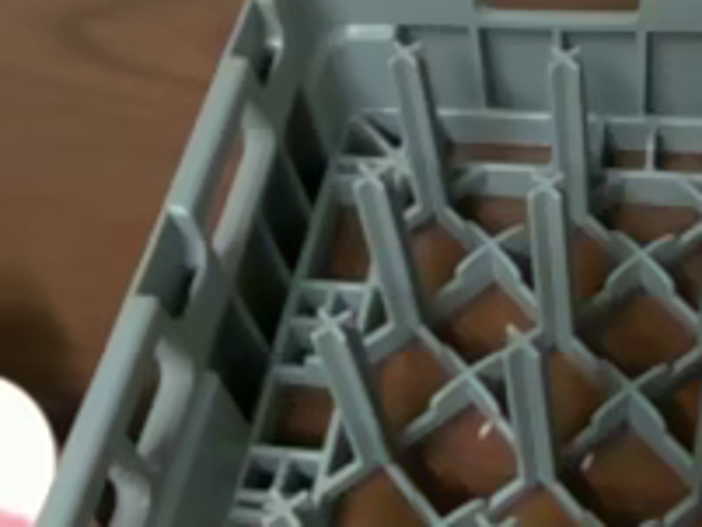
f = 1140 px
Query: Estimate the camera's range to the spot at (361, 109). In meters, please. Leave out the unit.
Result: 0.454
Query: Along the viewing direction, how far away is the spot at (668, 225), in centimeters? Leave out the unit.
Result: 40.9
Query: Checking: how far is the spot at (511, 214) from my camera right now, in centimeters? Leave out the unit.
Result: 42.7
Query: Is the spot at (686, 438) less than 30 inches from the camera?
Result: yes
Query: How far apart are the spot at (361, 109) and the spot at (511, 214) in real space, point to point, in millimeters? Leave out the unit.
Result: 76
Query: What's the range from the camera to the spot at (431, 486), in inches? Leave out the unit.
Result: 14.6
